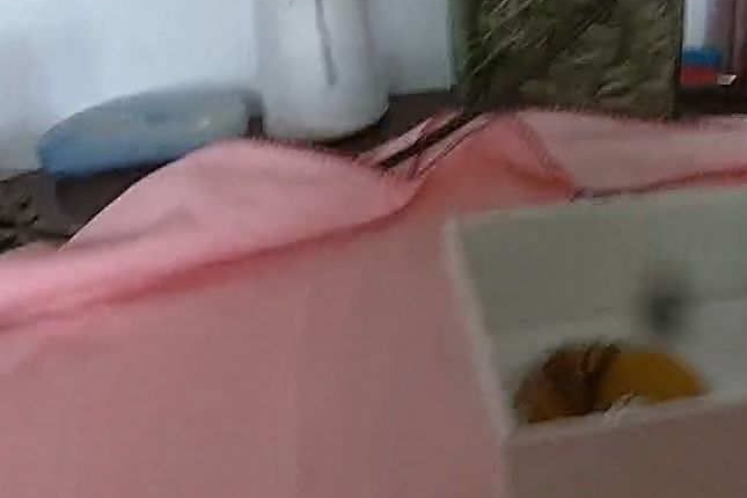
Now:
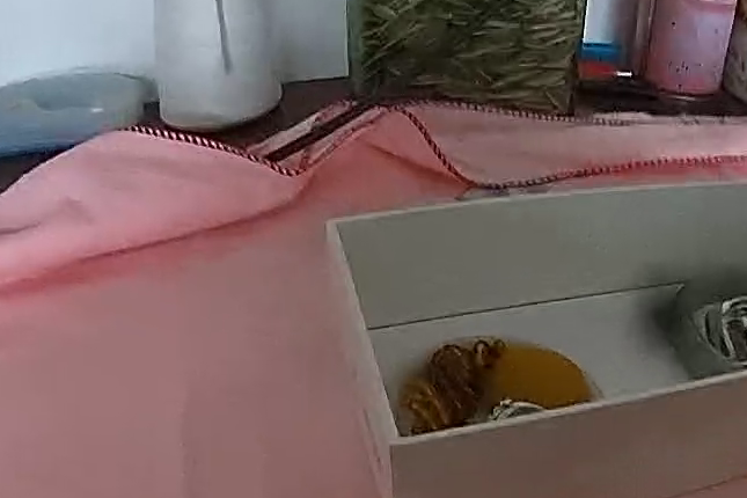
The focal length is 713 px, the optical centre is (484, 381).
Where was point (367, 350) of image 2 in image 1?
[484, 351]
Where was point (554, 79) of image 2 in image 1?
[657, 85]
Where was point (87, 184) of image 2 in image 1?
[197, 194]
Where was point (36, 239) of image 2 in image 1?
[146, 247]
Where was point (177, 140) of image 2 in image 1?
[286, 150]
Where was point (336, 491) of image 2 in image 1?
[452, 493]
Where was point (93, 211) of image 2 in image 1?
[203, 219]
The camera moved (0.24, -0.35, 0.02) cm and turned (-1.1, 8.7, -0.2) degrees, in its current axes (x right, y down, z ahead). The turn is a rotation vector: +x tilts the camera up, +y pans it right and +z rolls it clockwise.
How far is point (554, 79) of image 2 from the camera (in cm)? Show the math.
Match in image 1: (657, 85)
Lens distortion: too large to triangulate
Estimated depth ≈ 33.5 cm
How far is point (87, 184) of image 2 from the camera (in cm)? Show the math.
Match in image 1: (197, 194)
Lens distortion: too large to triangulate
Estimated depth ≈ 24.4 cm
